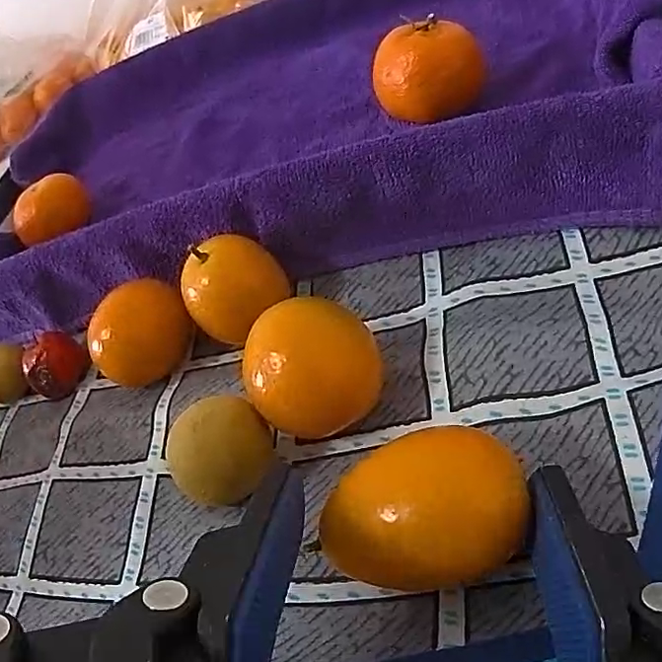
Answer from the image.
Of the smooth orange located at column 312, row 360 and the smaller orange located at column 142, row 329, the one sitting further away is the smaller orange.
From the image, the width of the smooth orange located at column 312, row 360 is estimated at 1.3 in.
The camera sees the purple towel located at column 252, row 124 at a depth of 10.7 in.
